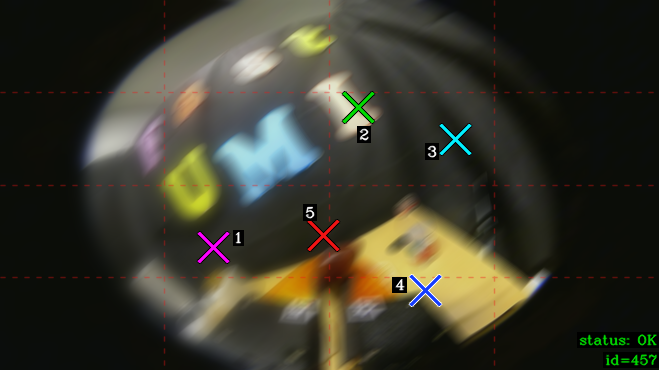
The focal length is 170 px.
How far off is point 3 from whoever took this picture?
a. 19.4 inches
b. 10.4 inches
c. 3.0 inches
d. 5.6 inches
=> a
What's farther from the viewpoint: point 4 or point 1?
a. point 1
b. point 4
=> a
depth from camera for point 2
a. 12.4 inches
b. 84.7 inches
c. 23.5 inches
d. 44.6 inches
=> c
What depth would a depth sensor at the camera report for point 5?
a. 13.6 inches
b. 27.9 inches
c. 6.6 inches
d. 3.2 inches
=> b
